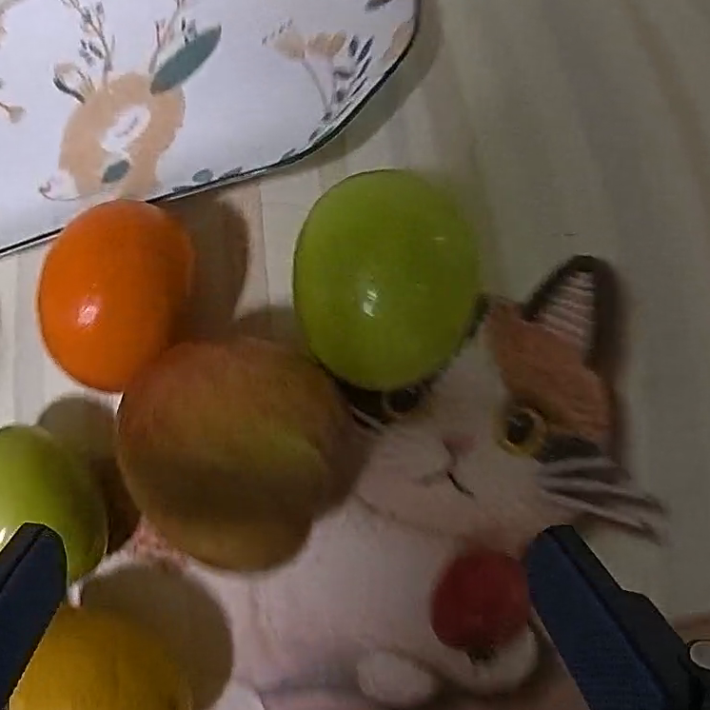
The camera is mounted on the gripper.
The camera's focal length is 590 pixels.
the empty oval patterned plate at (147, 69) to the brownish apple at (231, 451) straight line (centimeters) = 18.4
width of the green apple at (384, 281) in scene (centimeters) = 5.1
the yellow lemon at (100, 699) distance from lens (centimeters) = 14.5
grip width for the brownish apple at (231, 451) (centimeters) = 6.2
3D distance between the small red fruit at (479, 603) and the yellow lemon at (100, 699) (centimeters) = 11.3
